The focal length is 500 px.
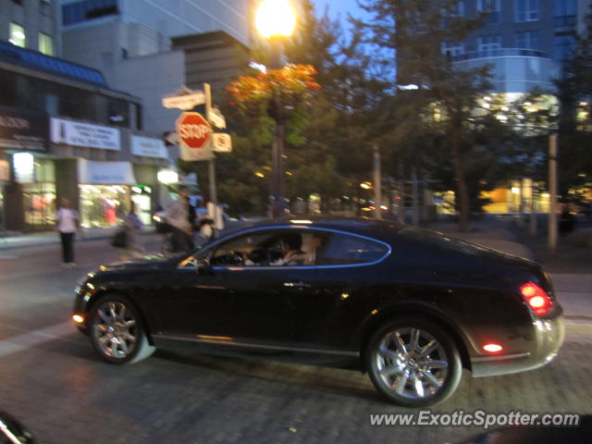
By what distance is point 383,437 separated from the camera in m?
3.61

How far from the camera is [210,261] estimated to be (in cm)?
484

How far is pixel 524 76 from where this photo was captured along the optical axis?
3559cm

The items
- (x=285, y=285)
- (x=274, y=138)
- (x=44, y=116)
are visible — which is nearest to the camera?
(x=285, y=285)

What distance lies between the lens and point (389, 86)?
14555 millimetres

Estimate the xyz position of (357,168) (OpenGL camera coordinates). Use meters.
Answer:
(1.99, 1.72, -16.14)

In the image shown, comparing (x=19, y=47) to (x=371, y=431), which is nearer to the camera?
(x=371, y=431)

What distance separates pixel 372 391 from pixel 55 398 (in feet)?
9.16

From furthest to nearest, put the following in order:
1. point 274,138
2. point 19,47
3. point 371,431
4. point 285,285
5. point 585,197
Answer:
point 19,47 > point 585,197 > point 274,138 > point 285,285 > point 371,431

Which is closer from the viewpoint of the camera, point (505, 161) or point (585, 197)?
point (505, 161)

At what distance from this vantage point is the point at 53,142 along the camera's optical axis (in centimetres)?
2472

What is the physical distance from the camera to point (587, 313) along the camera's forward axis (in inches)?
270

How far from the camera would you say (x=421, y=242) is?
4324mm

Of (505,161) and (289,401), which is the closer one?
(289,401)

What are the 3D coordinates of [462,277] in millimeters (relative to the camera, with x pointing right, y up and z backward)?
(1337, -448, -3990)

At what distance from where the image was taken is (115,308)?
17.0 feet

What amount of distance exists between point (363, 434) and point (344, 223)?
185 centimetres

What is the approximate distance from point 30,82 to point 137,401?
26.2 meters

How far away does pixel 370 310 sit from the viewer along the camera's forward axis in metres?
4.14

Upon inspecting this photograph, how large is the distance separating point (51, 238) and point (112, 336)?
63.7 feet

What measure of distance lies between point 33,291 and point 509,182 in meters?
14.4

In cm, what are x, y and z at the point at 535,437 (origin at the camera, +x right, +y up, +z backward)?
(95, -86, -199)

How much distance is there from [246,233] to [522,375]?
9.68ft
